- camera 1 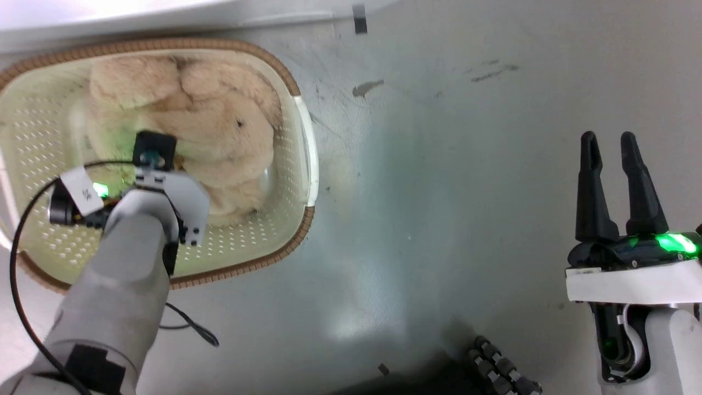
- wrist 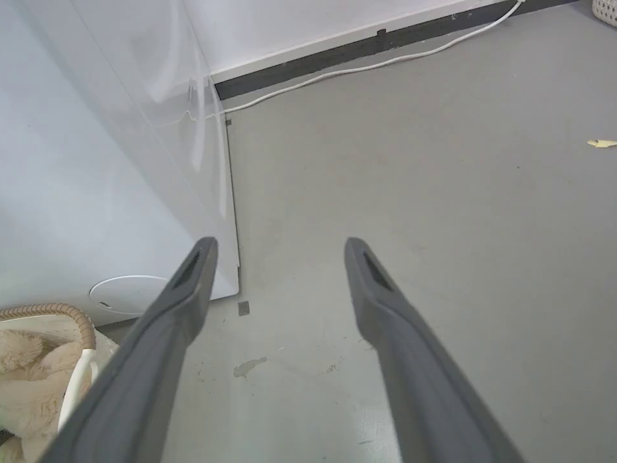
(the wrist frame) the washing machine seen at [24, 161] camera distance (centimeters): 19
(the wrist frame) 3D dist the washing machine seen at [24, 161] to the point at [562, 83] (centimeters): 82
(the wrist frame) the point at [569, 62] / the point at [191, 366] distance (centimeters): 87
